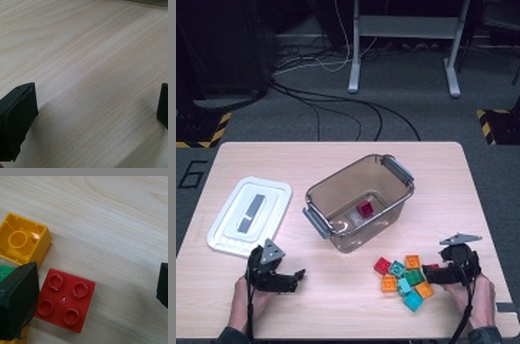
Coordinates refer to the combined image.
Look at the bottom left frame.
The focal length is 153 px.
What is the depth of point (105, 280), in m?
0.12
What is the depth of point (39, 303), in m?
0.09
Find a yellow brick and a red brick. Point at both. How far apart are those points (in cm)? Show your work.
Yellow brick: pixel (20, 240), depth ~ 10.9 cm
Red brick: pixel (63, 300), depth ~ 9.5 cm
Gap in the image plane ~ 5.1 cm
Depth gap = 10.9 - 9.5 = 1.4 cm
Straight-line distance = sqrt(gap in the image plane**2 + depth gap**2) = sqrt(5.1**2 + 1.4**2) = 5.3 cm
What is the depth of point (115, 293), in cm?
11.4
